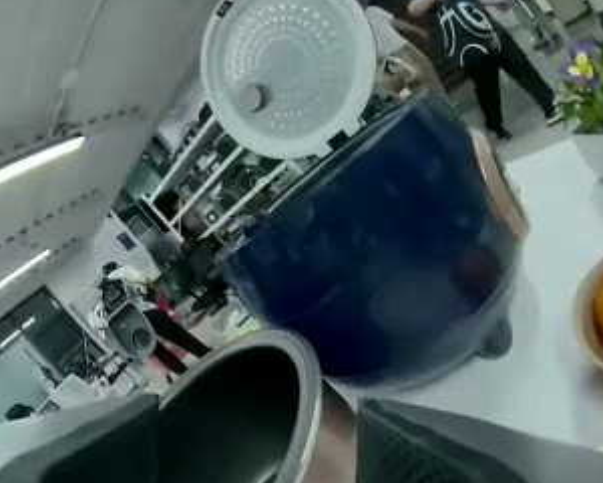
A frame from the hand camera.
Q: Straight-line distance, the surface at (169, 214) to the surface at (294, 143)?
A) 1.450 m
B) 3.806 m
C) 2.349 m
D) 0.895 m
A: B)
Q: Which has the larger depth value, the surface at (489, 339) or the surface at (185, 61)?
A) the surface at (185, 61)
B) the surface at (489, 339)
A: A)
Q: The surface at (308, 202) vs the surface at (294, 143): is the first one nearer the camera?
A) Yes
B) No
A: A)
Q: Going by depth from the camera, is the surface at (525, 359) the nearer one relative to the surface at (169, 214)?
A) Yes
B) No
A: A)
Q: Tell me the distance from the viewpoint to the surface at (214, 204).
A) 3.585 m
B) 7.477 m
A: A)
